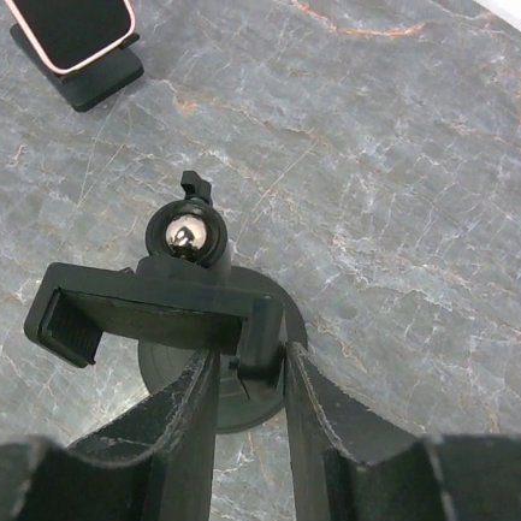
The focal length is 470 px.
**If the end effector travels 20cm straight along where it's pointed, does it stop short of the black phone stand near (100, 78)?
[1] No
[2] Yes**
[2]

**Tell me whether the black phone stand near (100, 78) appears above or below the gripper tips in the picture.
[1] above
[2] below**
[1]

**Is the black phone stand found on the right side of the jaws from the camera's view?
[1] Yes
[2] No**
[2]

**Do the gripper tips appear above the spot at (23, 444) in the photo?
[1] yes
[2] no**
[1]

